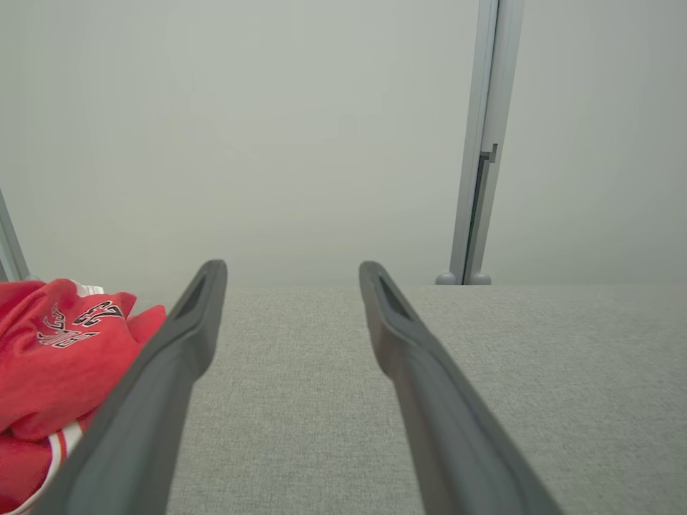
Q1. How far away does the spot at x=658, y=278 sit from the point where this was shot? Answer in millimetres. A rough figure will do.
A1. 751

Q2. Compute the depth difference, the spot at x=476, y=157 minus the spot at x=331, y=293. Answer in millimetres. A rough figure will do.
A2. 213

Q3. Which of these is closer to the viewer: the spot at x=522, y=349 or the spot at x=675, y=445?
A3. spot at x=675, y=445

Q4. Distance of the spot at x=675, y=445 relative to the spot at x=476, y=157? Answer in millimetres. A rough figure will do.
A4. 527

